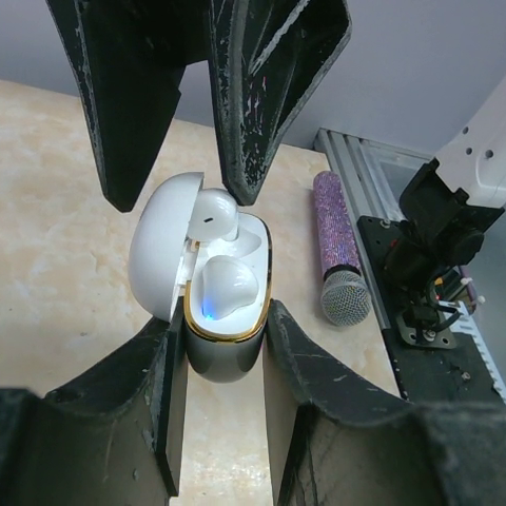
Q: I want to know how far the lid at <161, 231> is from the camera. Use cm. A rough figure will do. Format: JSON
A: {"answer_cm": 12}
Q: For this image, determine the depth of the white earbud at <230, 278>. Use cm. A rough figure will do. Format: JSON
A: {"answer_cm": 12}
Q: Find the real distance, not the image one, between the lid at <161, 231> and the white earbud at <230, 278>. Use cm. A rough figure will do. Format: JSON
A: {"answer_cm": 2}
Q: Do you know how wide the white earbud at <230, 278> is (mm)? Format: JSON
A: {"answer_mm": 14}
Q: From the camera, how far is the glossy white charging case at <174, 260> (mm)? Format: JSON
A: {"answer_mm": 116}
